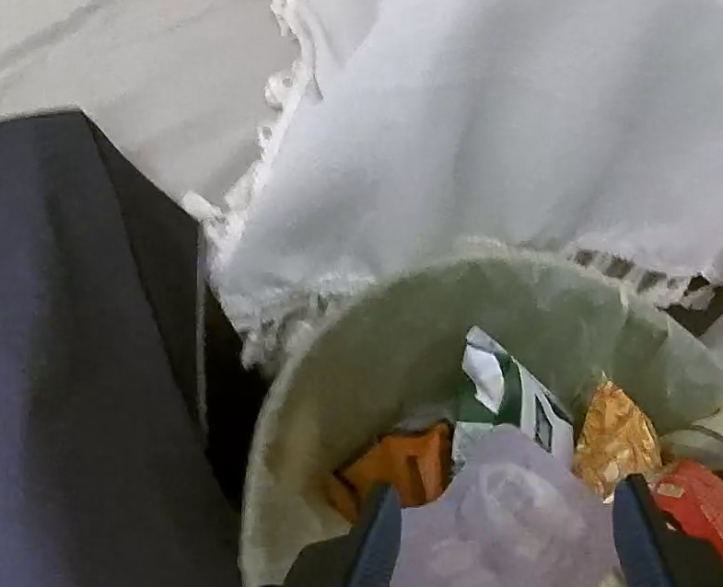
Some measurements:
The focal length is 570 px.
Which is farther away in this picture, the spot at pixel (285, 399) or the spot at pixel (188, 77)? the spot at pixel (188, 77)
the depth at the spot at pixel (530, 69)? 23.0 cm
In the actual world, the spot at pixel (285, 399) is how far from the spot at pixel (147, 476)? 6.8 cm
If I drew a straight line from the spot at pixel (606, 280) to the spot at pixel (530, 69), how long would it be? 10.1 cm
What distance is the spot at pixel (606, 280) from the camera at? 23.1 cm
Has the spot at pixel (694, 166) got more than 40 cm of space between it and the camera? no
The spot at pixel (419, 426) or the spot at pixel (147, 476), farther from camera? the spot at pixel (419, 426)
Next, the distance between the spot at pixel (694, 166) and the spot at pixel (419, 426). 23.1 cm
